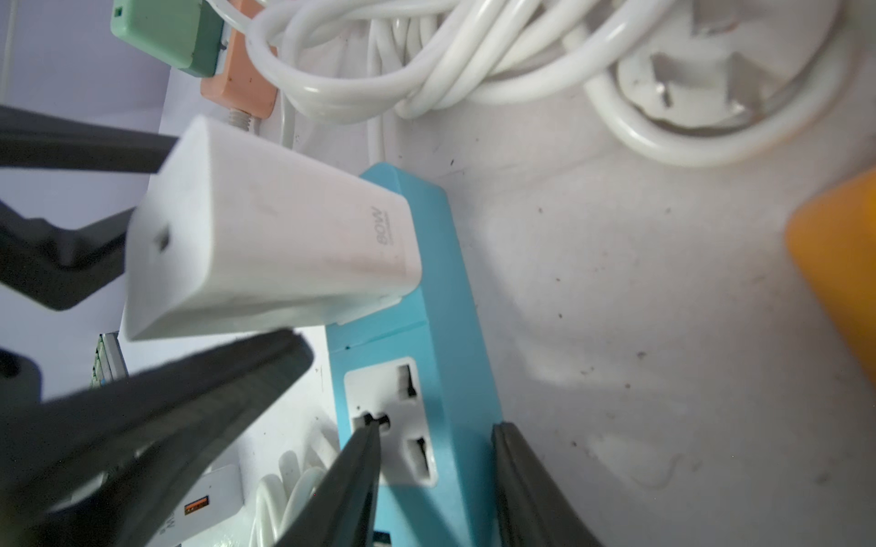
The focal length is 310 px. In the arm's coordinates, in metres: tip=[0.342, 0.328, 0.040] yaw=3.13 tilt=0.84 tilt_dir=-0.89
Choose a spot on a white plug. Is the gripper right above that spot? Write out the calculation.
White plug: at (266, 242)
Going straight down, the gripper lands at: (435, 442)
Error right in the picture ≈ 0.001 m
Error up in the picture ≈ 0.048 m
Picture right, in the arm's axes = (cos(yaw), sin(yaw)) = (cos(3.13), sin(3.13)) = (-1.000, 0.012)
Picture up, in the arm's axes = (-sin(yaw), cos(yaw)) = (-0.012, -1.000)
Move = error right * picture right + error up * picture up = 0.001 * (-1.000, 0.012) + 0.048 * (-0.012, -1.000) = (-0.002, -0.048) m
Goal = tip + move = (0.342, 0.328) + (-0.002, -0.048) = (0.340, 0.280) m
Distance to move = sqrt((-0.002)^2 + (-0.048)^2) = 0.048 m
Lined up (within 0.02 m)? 0.048 >= 0.02, so no
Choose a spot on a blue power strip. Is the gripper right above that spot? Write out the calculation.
Blue power strip: at (427, 329)
Going straight down, the gripper lands at: (435, 442)
Error right in the picture ≈ 0.003 m
Error up in the picture ≈ 0.033 m
Picture right, in the arm's axes = (cos(yaw), sin(yaw)) = (cos(3.13), sin(3.13)) = (-1.000, 0.012)
Picture up, in the arm's axes = (-sin(yaw), cos(yaw)) = (-0.012, -1.000)
Move = error right * picture right + error up * picture up = 0.003 * (-1.000, 0.012) + 0.033 * (-0.012, -1.000) = (-0.003, -0.033) m
Goal = tip + move = (0.342, 0.328) + (-0.003, -0.033) = (0.339, 0.295) m
Distance to move = sqrt((-0.003)^2 + (-0.033)^2) = 0.033 m
Lined up (within 0.02 m)? 0.033 >= 0.02, so no
